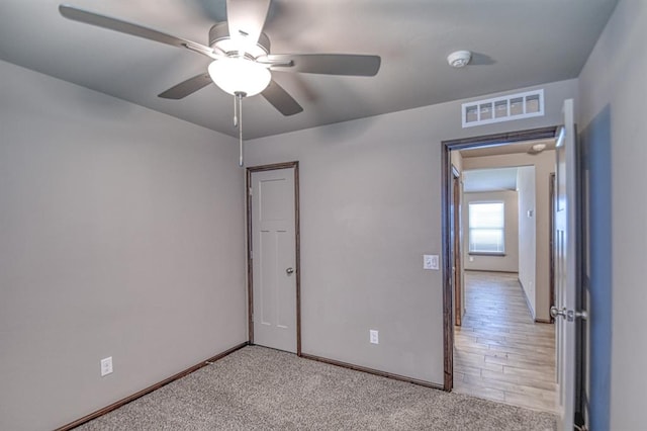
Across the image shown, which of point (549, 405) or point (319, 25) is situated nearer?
point (319, 25)

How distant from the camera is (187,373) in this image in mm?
3035

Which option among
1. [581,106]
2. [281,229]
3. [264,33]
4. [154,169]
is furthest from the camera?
[281,229]

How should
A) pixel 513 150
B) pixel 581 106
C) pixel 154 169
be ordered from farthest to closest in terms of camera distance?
pixel 513 150 > pixel 154 169 > pixel 581 106

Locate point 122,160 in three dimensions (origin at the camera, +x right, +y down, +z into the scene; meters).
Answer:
(-1.60, -0.44, 2.61)

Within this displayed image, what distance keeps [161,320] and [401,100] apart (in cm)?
277

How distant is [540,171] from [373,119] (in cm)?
305

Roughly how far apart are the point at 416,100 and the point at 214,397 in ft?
9.51

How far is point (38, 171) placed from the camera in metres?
2.13

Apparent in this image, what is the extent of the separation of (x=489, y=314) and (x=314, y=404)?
3591 millimetres

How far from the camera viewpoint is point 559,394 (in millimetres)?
2053

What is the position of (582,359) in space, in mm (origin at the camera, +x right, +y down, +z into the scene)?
(1606, 892, 2025)

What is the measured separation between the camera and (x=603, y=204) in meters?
1.68

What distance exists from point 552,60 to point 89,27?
8.53 feet

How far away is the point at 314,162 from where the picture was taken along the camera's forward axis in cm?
336

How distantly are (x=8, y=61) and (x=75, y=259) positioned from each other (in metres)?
1.29

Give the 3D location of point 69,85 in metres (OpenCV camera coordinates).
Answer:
(-1.77, -0.91, 2.28)

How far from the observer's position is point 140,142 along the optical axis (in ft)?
8.99

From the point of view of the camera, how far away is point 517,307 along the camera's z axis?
536 centimetres

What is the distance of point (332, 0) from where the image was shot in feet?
4.66

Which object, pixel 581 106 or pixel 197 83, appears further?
pixel 581 106

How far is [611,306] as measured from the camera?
5.13ft
